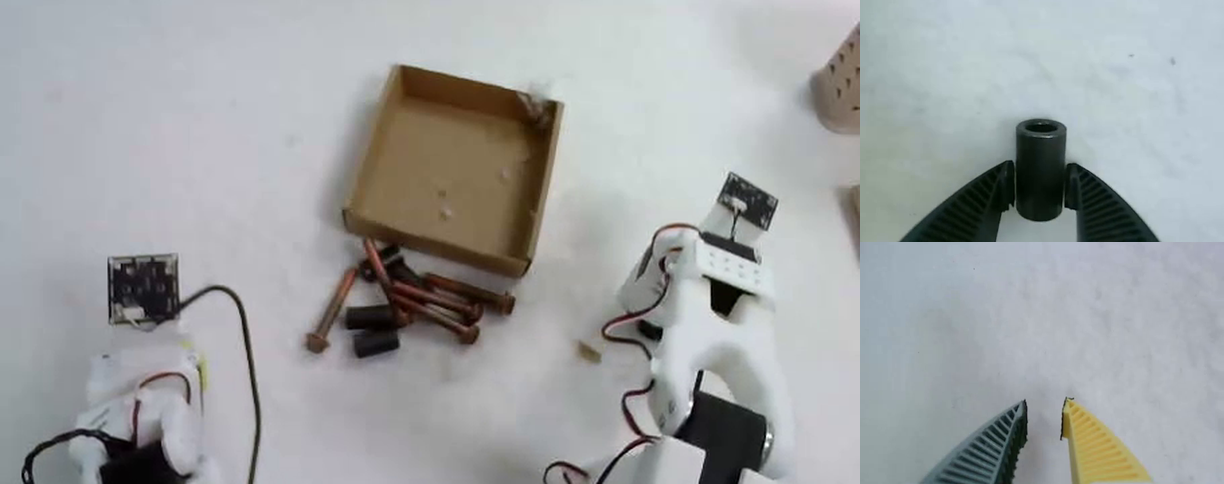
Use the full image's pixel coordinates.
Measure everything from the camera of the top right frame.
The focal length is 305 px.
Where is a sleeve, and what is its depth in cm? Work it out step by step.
Position in the image: (1040, 170)
Endpoints: (1039, 221), (1041, 119)
Size in the image = √((1041 − 1039)² + (221 − 119)²) = 102 px
Real size ≈ 4.2 cm
Distance = focal length × real size ÷ size in the image = 305 × 4.2 ÷ 102 = 12.6 cm
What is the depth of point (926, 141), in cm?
13.6
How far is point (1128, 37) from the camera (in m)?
0.124
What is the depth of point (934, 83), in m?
0.128
